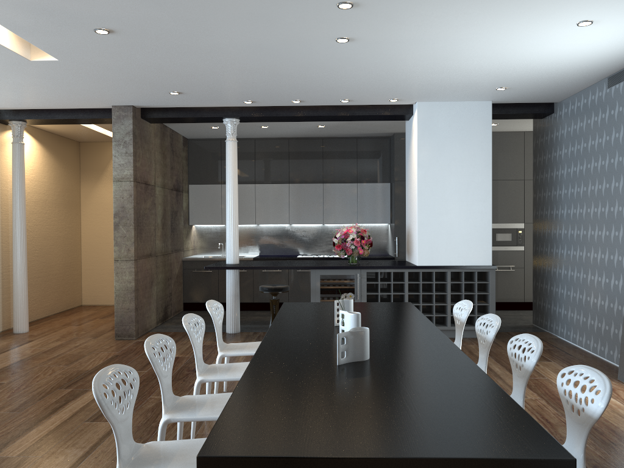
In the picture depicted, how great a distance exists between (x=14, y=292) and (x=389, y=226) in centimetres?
608

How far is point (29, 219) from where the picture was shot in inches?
323

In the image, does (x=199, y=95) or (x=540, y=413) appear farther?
(x=199, y=95)

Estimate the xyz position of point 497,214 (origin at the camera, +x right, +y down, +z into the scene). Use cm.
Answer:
(310, -33, 902)

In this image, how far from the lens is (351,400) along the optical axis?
2.26 metres

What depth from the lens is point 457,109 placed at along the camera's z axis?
22.2 ft

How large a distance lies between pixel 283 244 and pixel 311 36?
584 centimetres

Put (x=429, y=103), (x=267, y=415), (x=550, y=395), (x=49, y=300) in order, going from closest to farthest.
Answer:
1. (x=267, y=415)
2. (x=550, y=395)
3. (x=429, y=103)
4. (x=49, y=300)

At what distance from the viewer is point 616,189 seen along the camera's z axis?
5.50 metres

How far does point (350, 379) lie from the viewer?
2.57 metres

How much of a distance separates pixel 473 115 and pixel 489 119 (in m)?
0.20

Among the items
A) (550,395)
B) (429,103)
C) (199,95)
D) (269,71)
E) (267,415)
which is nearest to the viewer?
(267,415)

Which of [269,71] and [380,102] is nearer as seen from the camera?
[269,71]

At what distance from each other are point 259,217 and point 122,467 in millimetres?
7384

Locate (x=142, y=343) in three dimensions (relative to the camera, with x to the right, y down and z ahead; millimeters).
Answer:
(-2104, 1361, 6724)

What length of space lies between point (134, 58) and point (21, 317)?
172 inches

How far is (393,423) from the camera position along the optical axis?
2000 millimetres

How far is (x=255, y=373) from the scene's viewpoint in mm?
2683

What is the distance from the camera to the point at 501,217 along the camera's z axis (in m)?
9.01

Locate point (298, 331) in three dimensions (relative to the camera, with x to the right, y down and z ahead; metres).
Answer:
(-0.09, 0.67, 3.73)

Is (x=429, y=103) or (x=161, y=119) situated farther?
(x=161, y=119)

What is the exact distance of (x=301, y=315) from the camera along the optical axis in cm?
435

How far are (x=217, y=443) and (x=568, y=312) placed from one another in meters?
5.94
